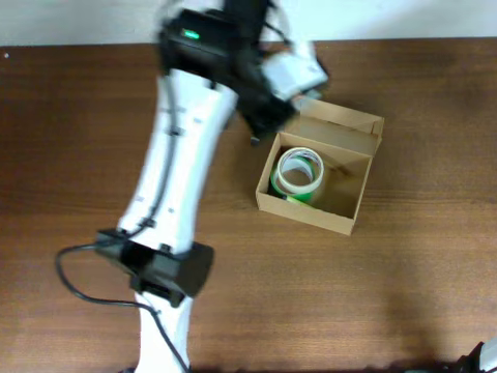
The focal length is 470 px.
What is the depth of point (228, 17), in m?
0.525
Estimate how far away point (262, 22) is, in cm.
55.9
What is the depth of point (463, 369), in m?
0.703
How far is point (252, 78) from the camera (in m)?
0.569
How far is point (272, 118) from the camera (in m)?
0.622
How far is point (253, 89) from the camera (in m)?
0.580
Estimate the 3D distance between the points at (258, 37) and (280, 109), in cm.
9.9
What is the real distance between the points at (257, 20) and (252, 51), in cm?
5.8
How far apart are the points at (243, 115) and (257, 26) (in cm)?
12.8
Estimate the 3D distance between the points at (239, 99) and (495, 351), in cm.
49.2
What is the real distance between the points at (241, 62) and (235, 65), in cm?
1.7
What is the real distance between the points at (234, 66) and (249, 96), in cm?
10.5
